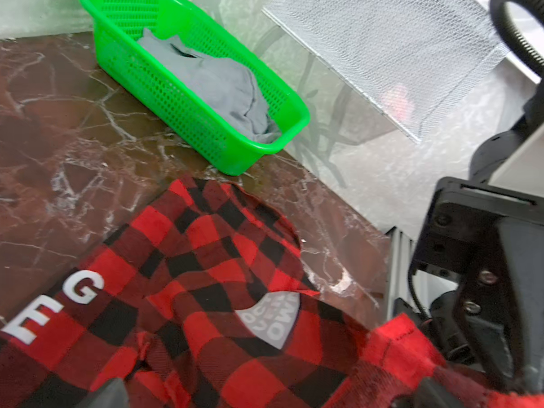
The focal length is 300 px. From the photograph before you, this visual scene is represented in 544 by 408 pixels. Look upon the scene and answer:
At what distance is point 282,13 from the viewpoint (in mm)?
532

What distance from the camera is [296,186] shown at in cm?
60.6

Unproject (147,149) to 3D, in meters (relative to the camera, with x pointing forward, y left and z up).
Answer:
(0.462, 0.188, 0.076)

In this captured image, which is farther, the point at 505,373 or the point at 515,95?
the point at 515,95

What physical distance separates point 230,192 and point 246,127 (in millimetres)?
164

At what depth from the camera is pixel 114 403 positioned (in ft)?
0.276

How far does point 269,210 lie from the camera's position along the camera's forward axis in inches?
19.26

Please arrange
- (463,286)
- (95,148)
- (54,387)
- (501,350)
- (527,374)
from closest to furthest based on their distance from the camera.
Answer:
(527,374)
(501,350)
(463,286)
(54,387)
(95,148)

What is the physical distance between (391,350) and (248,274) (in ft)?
0.957

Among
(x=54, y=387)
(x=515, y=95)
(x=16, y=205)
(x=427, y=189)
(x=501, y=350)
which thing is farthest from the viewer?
(x=427, y=189)

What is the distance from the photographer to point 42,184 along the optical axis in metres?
0.345

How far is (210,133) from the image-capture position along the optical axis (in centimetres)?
46.7

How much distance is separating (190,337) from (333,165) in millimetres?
528

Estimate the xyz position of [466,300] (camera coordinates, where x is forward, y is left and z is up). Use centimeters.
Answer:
(16.0, -10.5, -4.9)

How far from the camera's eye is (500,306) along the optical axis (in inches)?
5.83

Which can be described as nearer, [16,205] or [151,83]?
[16,205]

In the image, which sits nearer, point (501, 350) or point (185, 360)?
point (501, 350)

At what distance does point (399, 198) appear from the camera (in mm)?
686

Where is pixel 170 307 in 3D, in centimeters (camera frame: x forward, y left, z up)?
(30.4, 10.4, -10.0)

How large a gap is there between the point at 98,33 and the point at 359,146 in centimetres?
51.1

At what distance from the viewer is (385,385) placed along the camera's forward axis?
107 mm

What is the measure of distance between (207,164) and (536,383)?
472 millimetres

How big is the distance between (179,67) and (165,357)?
1.537 ft
